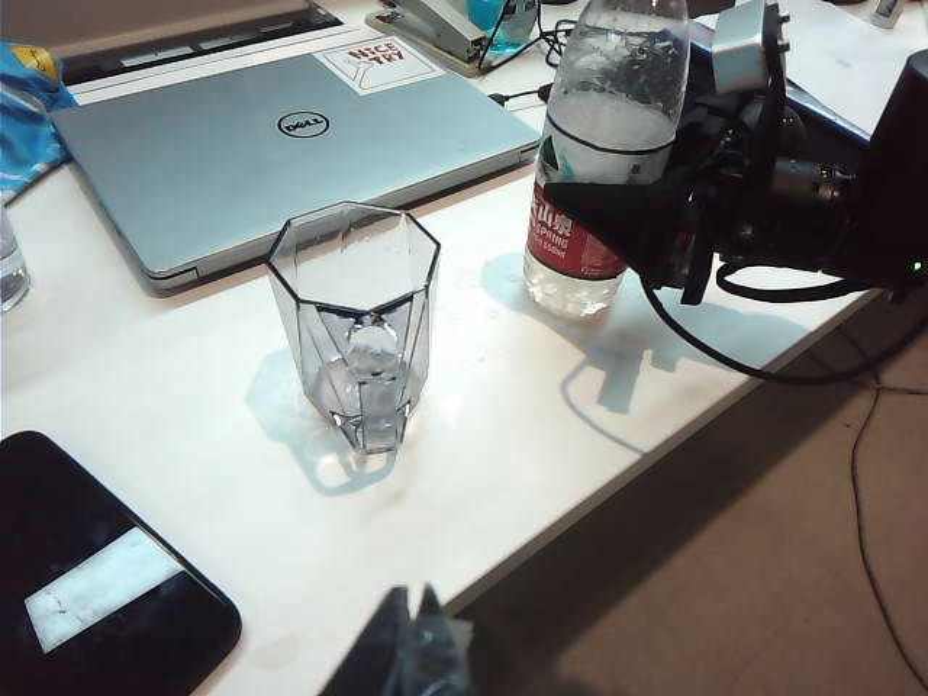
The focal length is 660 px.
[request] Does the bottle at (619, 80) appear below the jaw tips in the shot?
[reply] No.
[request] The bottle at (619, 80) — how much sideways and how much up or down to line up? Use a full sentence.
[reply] Lining up the fingers on the bottle at (619, 80) means moving them 7.5 centimetres to the right and 3.9 centimetres up.
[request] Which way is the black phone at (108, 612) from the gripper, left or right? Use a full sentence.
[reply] For alignment with the black phone at (108, 612), the direction of travel is left.
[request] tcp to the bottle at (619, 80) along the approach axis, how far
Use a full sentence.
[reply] Moving straight along its axis, the tool tip reaches the level of the bottle at (619, 80) after 27.3 centimetres.
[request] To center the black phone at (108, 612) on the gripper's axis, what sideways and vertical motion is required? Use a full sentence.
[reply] It's 14.8 centimetres to the left and 15.4 centimetres down in the gripper's frame.
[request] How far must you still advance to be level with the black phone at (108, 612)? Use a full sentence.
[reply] The forward offset of the black phone at (108, 612) from the gripper's fingertips along the approach axis is 12.5 centimetres.
